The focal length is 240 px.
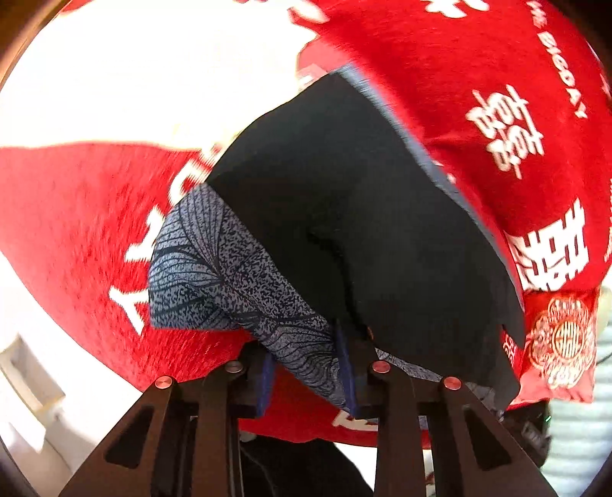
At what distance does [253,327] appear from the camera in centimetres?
9.7

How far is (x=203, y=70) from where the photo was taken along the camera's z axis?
12.6 cm

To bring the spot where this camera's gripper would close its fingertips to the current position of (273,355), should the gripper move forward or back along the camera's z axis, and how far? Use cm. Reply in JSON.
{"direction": "back", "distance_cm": 3.3}

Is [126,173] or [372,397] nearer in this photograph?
[372,397]

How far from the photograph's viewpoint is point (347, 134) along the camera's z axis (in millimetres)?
177

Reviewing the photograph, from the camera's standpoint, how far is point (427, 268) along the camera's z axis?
0.659 ft

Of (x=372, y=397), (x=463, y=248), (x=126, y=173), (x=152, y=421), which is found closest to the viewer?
(x=152, y=421)

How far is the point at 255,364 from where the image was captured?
3.42 inches

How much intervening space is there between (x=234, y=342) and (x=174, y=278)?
46 mm

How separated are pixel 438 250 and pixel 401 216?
6.7 centimetres

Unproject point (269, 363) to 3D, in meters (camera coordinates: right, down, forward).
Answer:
(-0.016, 0.043, 0.090)

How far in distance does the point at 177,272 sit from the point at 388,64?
1.331 ft

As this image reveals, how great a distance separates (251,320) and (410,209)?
18.4 cm

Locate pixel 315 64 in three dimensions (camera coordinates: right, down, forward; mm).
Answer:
(10, -236, 213)

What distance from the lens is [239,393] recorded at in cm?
7.2

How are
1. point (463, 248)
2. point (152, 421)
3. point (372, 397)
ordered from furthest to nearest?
point (463, 248)
point (372, 397)
point (152, 421)

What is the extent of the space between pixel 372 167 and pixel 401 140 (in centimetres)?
9.6

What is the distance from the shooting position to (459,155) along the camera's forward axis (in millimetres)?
350

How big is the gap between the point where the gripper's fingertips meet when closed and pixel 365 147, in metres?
0.155

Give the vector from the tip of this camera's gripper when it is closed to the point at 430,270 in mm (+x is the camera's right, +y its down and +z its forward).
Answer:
(116, -25, 73)

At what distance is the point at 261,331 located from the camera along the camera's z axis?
0.323ft

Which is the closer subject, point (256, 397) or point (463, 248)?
point (256, 397)

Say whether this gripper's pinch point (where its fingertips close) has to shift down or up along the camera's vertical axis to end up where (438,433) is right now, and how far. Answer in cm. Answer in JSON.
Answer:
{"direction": "down", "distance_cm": 2.5}

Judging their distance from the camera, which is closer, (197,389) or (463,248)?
(197,389)

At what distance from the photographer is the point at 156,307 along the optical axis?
0.298 ft

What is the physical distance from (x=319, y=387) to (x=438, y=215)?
0.231 m

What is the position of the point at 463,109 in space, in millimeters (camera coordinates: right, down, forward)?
(270, -262, 279)
